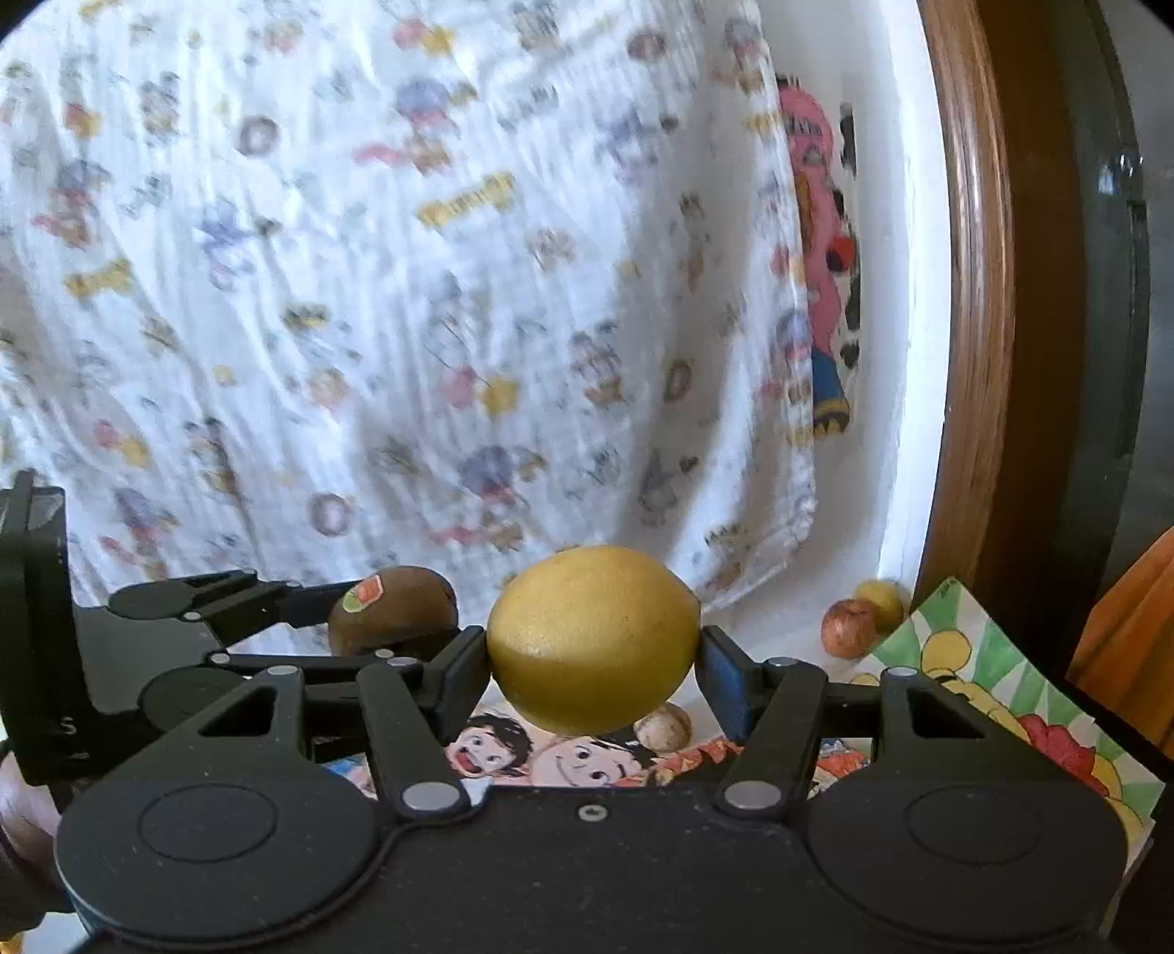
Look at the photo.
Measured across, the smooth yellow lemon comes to 0.052 meters.
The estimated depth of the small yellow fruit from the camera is 0.573 meters.
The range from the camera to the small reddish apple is 0.541 meters.
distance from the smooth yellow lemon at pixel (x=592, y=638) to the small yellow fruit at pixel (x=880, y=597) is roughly 0.570 meters
